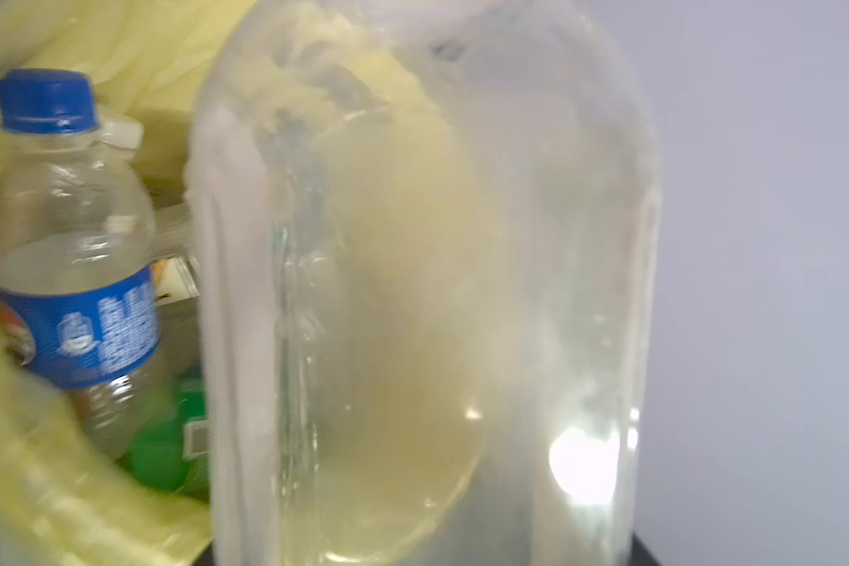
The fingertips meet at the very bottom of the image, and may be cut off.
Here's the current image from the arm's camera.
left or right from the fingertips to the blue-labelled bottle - Left.
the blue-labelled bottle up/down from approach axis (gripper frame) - Up: 0.020 m.
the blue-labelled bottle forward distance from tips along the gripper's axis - 0.113 m.
